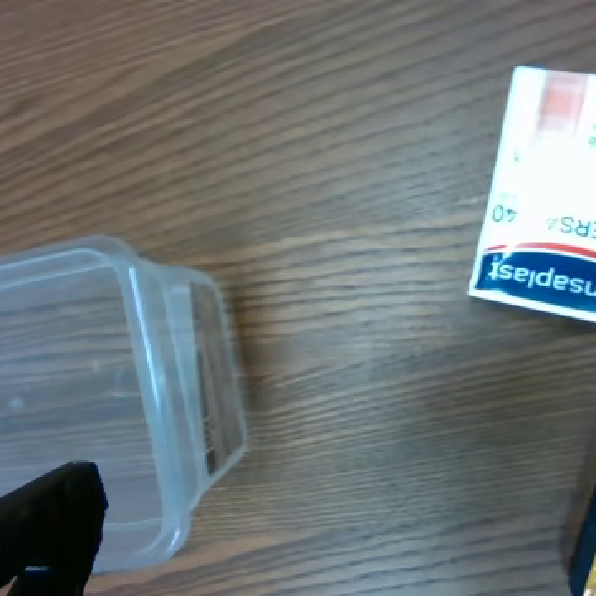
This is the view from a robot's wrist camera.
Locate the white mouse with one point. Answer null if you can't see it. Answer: null
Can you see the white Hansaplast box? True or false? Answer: true
